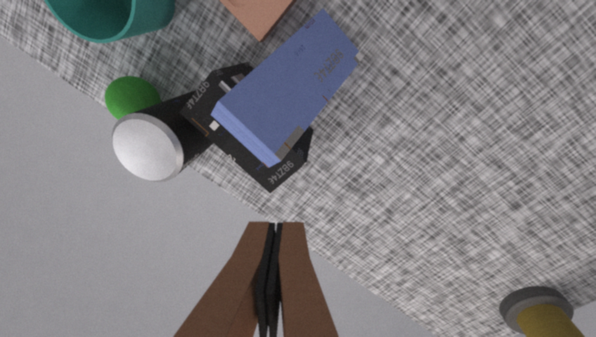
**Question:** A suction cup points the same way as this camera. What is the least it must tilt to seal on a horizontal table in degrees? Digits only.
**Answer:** 27

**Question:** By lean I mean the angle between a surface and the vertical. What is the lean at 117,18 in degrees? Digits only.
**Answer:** 9

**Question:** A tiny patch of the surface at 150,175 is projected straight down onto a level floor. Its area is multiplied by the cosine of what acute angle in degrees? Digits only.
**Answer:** 2

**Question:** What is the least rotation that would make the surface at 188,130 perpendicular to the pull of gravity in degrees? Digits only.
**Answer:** 90

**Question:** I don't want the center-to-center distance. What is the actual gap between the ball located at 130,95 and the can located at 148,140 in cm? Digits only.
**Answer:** 1.3

